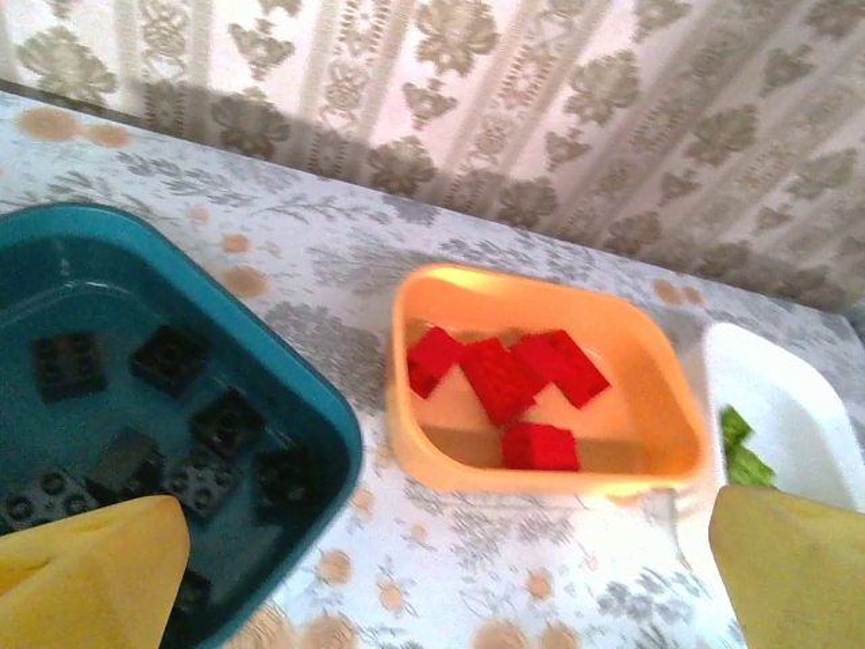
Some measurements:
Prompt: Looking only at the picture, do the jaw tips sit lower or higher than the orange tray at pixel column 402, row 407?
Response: lower

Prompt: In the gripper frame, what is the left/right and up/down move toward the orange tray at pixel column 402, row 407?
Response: left by 0.9 in, down by 4.3 in

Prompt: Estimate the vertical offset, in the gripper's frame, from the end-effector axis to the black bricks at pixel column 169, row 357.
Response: down by 3.4 in

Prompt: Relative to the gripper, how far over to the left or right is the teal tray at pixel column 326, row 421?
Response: left by 2.7 in

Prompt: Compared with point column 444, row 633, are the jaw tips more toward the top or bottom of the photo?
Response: top

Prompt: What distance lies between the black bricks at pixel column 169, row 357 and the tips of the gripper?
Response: 11.1 in

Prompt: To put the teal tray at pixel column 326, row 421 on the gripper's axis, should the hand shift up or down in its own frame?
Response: down

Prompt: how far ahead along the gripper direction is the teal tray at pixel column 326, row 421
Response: 7.3 in

